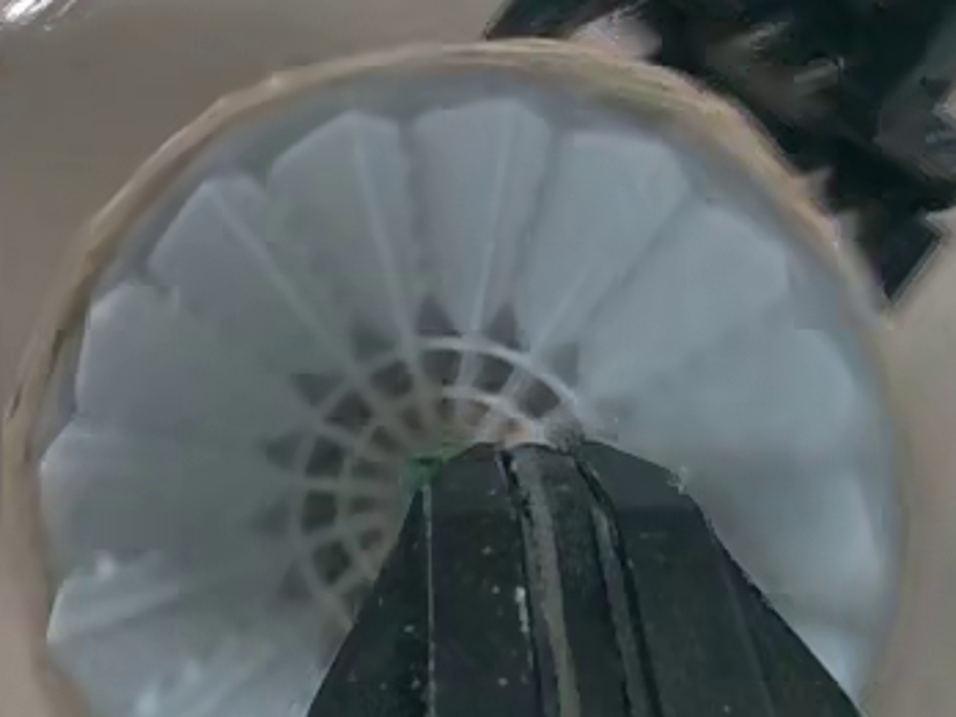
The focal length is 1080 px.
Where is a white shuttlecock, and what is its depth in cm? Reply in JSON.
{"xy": [361, 317], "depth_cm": 10.7}
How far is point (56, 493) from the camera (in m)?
0.101
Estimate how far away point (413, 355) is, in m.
0.109
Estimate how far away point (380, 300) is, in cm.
10.7
